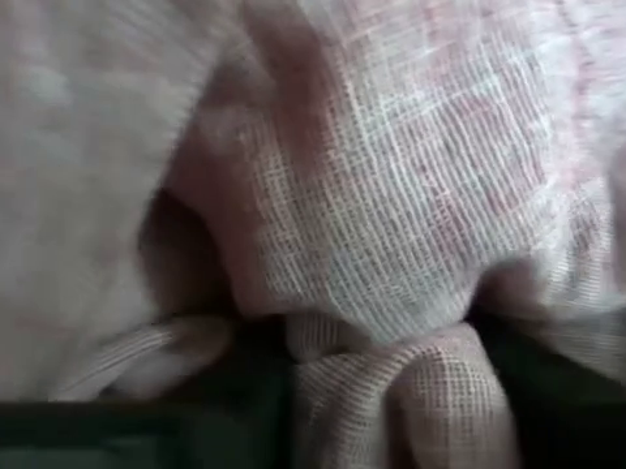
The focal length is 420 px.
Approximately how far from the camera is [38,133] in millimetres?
84

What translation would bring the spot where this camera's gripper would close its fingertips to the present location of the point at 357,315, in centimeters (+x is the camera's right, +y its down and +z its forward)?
(-0.9, -0.5, -3.6)

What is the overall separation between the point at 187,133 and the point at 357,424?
0.061 m

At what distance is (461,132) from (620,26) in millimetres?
53

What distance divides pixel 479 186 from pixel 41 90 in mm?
83

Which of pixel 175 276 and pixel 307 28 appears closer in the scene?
pixel 307 28

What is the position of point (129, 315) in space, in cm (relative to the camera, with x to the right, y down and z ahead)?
(-3.7, 1.6, 8.7)

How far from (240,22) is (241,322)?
0.058 metres

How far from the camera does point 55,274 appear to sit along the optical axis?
0.086 metres

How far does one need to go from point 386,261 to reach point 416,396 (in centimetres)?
2.3

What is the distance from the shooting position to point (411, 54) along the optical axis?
0.223 ft

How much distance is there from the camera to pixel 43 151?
85mm

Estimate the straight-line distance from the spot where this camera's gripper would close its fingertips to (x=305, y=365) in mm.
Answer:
35

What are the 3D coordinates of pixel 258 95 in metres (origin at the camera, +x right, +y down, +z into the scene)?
(-0.009, -0.024, 0.074)

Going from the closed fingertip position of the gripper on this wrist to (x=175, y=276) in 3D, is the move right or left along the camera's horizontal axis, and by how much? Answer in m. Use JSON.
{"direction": "left", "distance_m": 0.046}

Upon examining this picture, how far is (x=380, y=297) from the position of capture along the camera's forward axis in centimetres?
7.1

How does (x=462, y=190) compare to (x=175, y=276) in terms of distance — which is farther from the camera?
(x=175, y=276)

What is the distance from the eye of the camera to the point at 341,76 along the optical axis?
0.066 m

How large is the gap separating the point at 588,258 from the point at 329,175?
0.060 meters

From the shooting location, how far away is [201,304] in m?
0.093

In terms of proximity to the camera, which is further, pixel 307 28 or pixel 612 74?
pixel 612 74

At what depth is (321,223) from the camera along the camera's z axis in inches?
2.74

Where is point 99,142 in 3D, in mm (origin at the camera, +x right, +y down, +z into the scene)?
(-41, -18, 83)

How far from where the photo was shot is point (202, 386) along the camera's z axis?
2.40 inches
